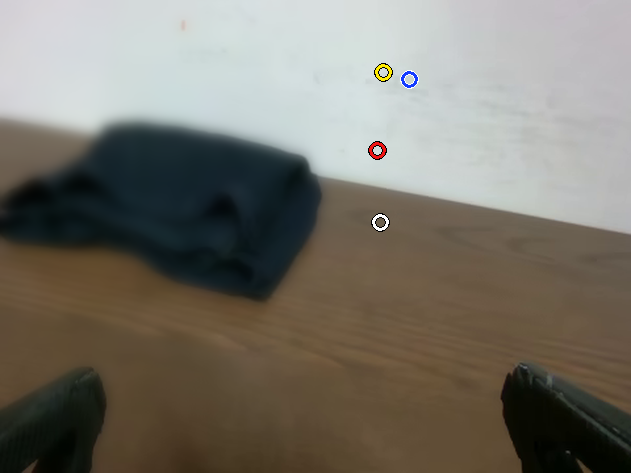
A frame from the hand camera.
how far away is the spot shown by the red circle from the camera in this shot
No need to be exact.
Roughly 61 centimetres
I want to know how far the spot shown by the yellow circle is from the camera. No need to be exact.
Roughly 55 centimetres
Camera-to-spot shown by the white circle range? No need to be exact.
Roughly 54 centimetres
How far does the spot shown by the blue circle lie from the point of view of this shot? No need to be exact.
Roughly 56 centimetres
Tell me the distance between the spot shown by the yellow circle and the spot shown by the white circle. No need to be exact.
Roughly 20 centimetres
